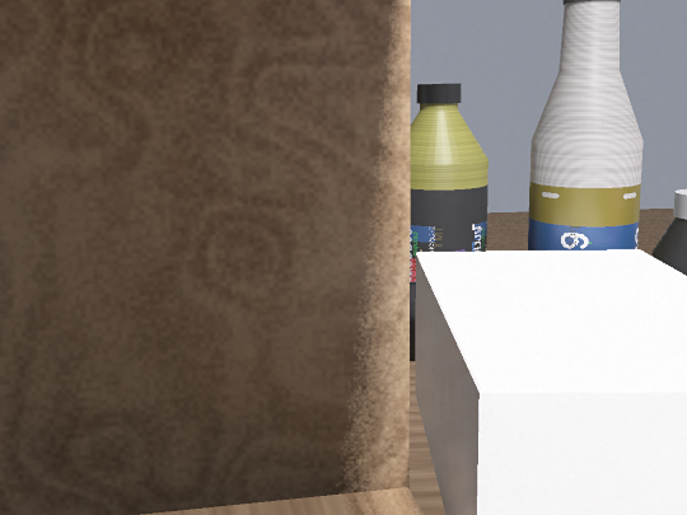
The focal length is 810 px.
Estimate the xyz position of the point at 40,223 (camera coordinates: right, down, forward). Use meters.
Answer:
(-0.108, -0.012, 0.280)

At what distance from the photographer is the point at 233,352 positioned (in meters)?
0.30

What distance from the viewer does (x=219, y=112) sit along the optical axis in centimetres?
28.5

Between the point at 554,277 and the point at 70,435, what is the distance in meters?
0.23

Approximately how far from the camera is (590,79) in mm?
439

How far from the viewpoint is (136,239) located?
11.36 inches

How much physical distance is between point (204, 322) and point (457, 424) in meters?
0.10

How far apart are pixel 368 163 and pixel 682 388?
0.13 metres

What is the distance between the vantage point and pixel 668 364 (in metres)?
0.27

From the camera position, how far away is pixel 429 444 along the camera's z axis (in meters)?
0.39

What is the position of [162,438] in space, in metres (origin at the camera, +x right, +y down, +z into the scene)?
(-0.069, 0.069, 0.307)

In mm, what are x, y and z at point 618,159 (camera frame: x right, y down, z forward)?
(147, -53, 438)

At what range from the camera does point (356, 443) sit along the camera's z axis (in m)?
0.32

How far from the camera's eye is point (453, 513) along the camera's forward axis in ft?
1.02

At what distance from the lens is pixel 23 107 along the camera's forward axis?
270mm

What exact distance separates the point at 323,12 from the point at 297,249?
3.44 inches
